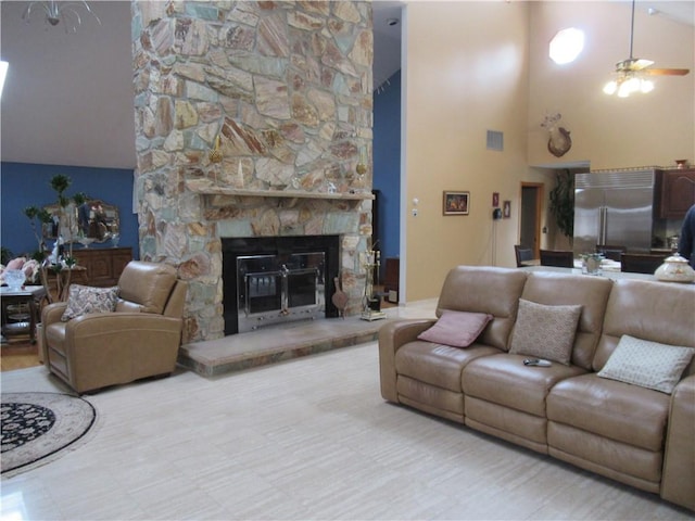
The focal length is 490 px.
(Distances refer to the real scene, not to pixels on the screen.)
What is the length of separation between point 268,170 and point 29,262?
3.01 metres

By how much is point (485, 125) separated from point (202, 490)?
736cm

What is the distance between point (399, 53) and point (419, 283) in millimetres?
3980

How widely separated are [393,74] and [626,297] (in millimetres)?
6846

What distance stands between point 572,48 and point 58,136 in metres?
7.63

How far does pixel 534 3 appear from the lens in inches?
348

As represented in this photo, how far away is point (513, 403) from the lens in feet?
9.16

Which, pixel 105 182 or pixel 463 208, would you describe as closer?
pixel 463 208

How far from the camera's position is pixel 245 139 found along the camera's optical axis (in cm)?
502

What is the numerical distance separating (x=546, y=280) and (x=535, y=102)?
6.72 meters

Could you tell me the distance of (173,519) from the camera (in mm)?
2236

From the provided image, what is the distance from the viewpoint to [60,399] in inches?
145

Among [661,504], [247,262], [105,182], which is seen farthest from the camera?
[105,182]

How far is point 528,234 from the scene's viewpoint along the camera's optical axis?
32.2 ft

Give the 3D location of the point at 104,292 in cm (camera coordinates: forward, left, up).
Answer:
(438, 216, -28)

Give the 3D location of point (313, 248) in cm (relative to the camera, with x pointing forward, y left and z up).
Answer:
(574, 40, 15)

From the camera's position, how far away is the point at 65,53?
6.45 m

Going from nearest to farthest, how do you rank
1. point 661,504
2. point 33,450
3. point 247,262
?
point 661,504
point 33,450
point 247,262

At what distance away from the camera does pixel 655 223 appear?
727cm

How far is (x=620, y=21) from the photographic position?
7836 millimetres

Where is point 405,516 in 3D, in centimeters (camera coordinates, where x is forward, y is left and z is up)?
(225, -27, -117)

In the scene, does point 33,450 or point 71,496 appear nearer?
point 71,496

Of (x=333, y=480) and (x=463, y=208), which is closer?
(x=333, y=480)
